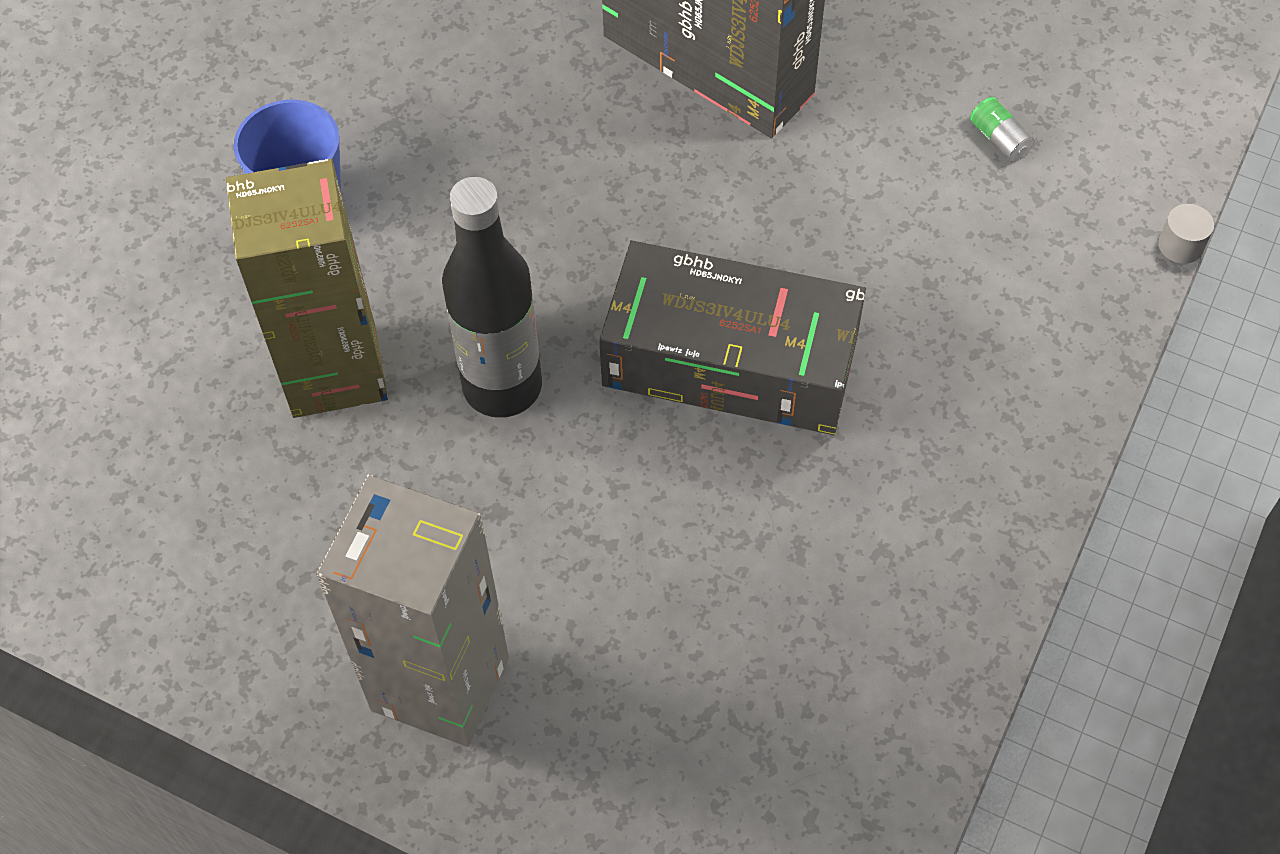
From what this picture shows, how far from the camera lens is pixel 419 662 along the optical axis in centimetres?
109.0

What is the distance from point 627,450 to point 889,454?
0.626 ft

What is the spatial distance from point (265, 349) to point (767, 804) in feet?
1.675

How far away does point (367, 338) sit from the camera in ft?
4.136

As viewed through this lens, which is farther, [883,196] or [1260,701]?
[1260,701]

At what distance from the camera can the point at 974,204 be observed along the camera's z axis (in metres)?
1.419

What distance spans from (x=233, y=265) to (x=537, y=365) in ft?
0.888

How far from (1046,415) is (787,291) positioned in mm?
213

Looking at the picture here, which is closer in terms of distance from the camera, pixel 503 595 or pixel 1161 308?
pixel 503 595

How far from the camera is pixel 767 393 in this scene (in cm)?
128.9

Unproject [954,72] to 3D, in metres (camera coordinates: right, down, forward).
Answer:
(0.260, -0.293, 1.486)

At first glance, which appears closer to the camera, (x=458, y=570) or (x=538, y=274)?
(x=458, y=570)

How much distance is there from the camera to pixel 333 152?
1.342m

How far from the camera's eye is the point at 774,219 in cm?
141.4

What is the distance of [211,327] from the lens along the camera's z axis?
1371mm

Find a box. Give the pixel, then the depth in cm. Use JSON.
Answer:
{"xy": [417, 608], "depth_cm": 101.3}

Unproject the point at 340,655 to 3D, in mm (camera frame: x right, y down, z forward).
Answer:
(-206, 157, 1237)

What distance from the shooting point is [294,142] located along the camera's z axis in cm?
139.9
